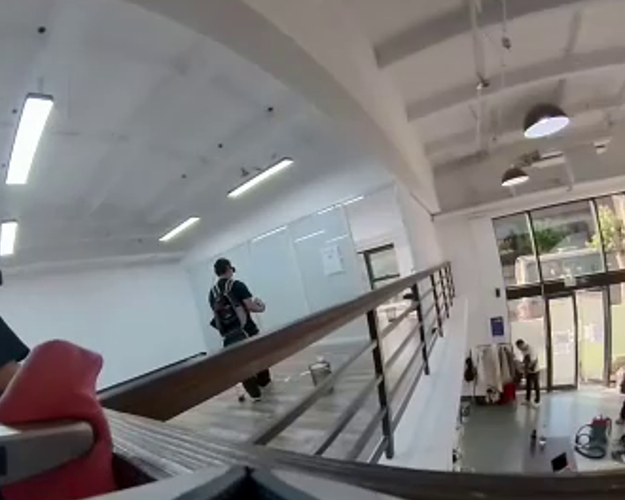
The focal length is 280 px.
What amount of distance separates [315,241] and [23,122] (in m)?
4.21

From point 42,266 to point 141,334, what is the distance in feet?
8.10

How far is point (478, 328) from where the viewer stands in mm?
6317

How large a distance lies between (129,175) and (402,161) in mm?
3932

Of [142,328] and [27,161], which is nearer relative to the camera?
[27,161]

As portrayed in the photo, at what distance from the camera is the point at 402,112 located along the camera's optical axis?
176.21 inches

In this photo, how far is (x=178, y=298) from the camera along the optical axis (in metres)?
6.13

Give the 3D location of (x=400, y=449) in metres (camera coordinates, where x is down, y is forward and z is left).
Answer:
(1.014, 1.278, -0.518)

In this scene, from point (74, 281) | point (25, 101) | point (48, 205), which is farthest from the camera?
point (74, 281)

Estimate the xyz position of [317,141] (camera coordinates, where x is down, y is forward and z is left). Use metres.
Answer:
(-1.857, 5.019, -0.112)

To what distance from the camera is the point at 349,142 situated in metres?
4.91

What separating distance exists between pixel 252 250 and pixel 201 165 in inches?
72.84

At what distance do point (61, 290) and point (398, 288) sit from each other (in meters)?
5.82

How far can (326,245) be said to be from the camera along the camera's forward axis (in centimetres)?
491.5

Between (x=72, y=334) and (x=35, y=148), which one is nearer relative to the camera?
(x=35, y=148)

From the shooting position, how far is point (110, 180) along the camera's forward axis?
157.54 inches

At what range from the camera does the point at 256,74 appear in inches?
128.83

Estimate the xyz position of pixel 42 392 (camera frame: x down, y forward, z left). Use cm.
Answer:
(8.1, 11.4, 16.9)

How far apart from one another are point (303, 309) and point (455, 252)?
3.99 metres

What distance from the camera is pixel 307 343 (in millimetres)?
789

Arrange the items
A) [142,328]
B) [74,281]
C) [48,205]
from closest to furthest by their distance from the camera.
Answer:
[48,205], [74,281], [142,328]

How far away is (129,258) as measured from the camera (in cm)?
527.5
